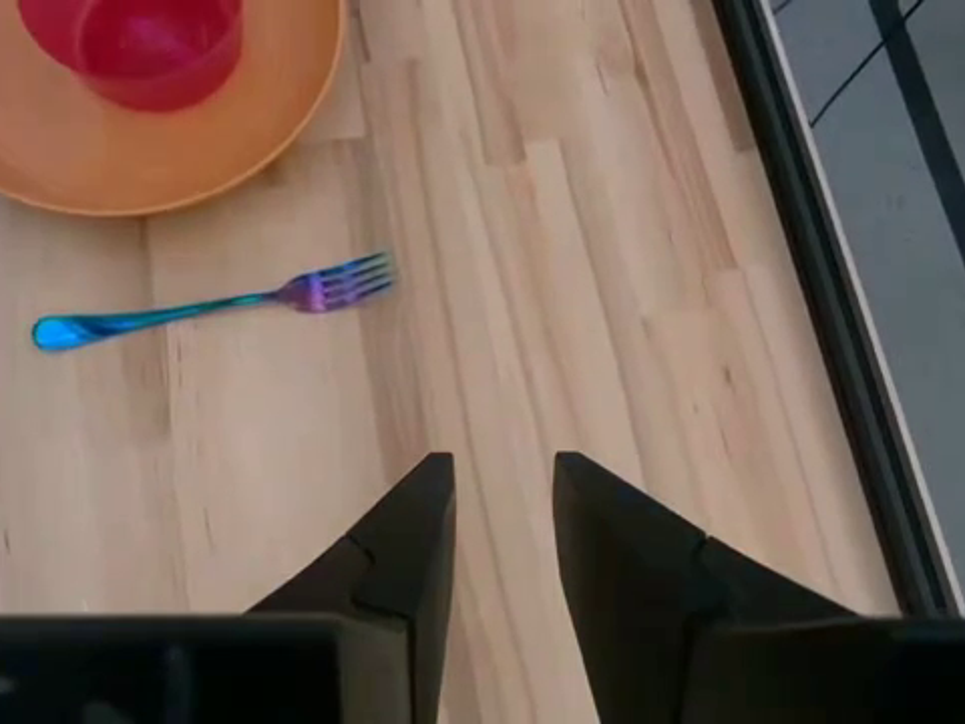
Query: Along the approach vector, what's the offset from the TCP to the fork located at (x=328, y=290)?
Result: 27.0 centimeters.
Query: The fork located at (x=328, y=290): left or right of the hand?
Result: Left.
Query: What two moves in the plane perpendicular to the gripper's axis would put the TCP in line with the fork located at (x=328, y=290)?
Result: Left by 8.1 centimeters, down by 3.4 centimeters.
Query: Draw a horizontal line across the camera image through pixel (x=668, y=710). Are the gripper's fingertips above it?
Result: Yes.
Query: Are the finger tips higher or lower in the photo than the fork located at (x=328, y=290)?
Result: Lower.
